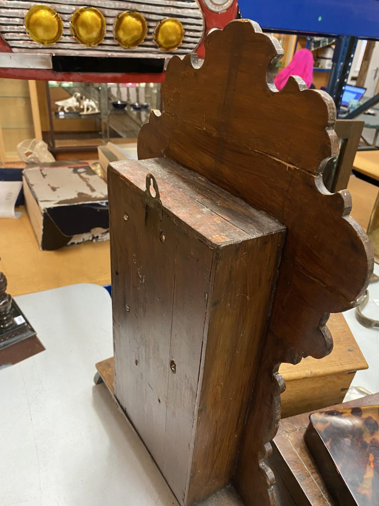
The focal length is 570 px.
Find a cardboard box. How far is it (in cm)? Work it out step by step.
Location: (66, 205)
Endpoints: (24, 172), (108, 238)
Span in the image = √((108 − 24)² + (238 − 172)²) = 107 px
Physical span ≈ 36.0 cm
Depth = focal length × physical span ÷ span in the image = 570 × 36.0 ÷ 107 = 191.8 cm
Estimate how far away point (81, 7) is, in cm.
122.4
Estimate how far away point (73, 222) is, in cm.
186.1
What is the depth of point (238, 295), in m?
0.959
